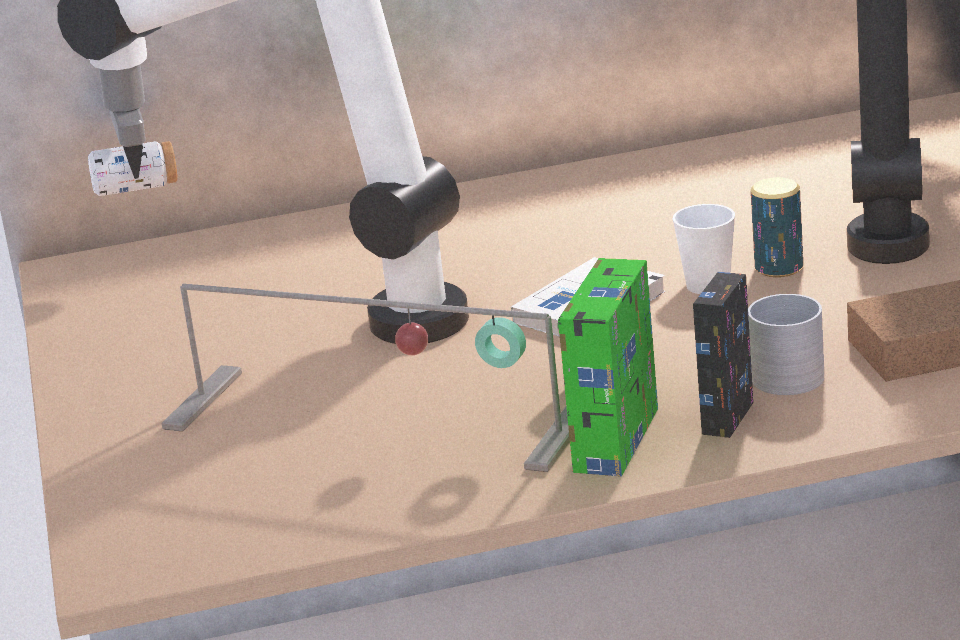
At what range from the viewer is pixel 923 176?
334.4 cm

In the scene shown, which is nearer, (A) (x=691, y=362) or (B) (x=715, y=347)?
(B) (x=715, y=347)

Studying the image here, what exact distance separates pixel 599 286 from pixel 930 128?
3.481ft

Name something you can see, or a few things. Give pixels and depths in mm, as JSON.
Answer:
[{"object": "mug", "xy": [786, 344], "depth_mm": 2750}, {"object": "jar", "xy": [120, 174], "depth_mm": 3193}]

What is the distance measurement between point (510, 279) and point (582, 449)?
0.568 metres

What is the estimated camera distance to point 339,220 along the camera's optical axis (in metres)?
3.420

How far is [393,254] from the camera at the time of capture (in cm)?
296.6

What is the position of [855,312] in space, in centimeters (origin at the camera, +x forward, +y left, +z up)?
(284.5, -46.9, 0.9)

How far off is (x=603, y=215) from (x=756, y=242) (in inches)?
12.78

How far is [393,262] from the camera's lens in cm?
299.4

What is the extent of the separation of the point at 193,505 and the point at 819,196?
3.665ft

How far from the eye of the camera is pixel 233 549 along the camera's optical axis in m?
2.585

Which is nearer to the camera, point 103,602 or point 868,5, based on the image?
point 103,602

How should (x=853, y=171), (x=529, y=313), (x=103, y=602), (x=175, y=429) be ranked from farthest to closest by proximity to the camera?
(x=853, y=171), (x=175, y=429), (x=529, y=313), (x=103, y=602)

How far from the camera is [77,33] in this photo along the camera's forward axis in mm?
3079

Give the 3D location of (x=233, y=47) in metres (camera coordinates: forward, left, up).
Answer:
(3.339, 0.361, 0.399)

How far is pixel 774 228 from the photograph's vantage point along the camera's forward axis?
3.049 meters

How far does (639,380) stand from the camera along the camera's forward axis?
2.693 meters
